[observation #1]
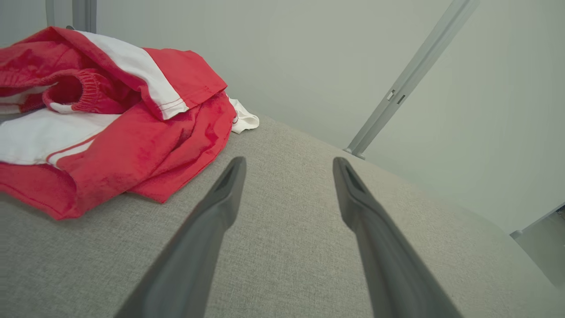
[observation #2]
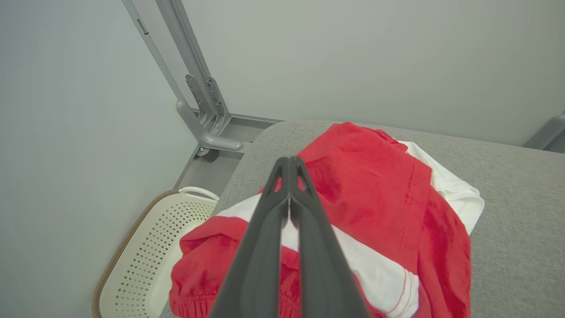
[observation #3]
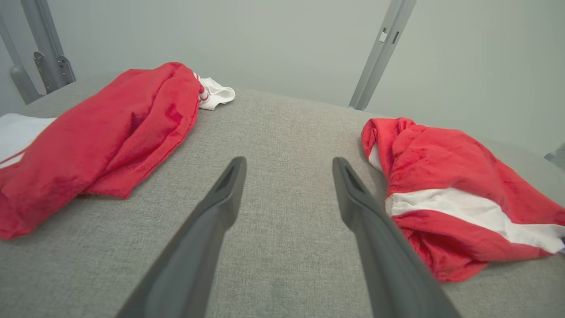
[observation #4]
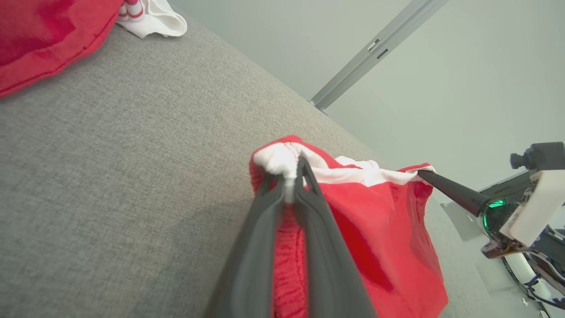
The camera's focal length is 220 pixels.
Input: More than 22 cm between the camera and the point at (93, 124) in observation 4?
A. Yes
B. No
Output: B
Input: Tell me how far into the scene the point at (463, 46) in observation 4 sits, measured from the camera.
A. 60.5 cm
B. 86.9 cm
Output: A
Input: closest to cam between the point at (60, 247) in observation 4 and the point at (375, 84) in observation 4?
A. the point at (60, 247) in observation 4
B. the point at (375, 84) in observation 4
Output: A
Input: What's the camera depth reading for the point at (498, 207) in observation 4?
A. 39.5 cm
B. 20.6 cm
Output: B
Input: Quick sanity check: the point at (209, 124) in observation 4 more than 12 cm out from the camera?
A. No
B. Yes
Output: B
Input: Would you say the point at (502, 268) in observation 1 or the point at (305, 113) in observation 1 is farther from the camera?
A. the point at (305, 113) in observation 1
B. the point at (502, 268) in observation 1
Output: A
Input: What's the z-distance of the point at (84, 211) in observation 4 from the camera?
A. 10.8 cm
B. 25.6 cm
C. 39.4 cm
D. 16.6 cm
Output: A
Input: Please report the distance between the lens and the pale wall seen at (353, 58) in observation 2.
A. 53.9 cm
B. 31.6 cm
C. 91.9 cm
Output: A
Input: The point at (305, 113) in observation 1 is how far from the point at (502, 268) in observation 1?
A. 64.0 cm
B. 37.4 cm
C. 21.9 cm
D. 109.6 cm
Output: A
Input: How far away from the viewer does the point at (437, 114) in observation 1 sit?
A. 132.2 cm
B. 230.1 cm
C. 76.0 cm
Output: C
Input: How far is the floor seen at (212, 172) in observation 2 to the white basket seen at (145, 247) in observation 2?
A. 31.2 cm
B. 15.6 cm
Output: A
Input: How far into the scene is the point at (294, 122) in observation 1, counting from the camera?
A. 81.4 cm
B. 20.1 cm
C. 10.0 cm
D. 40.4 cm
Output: A
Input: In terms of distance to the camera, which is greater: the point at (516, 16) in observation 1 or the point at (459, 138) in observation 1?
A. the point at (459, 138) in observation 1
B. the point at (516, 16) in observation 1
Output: A
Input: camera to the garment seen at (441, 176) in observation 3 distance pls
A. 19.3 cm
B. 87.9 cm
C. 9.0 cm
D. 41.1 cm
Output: A
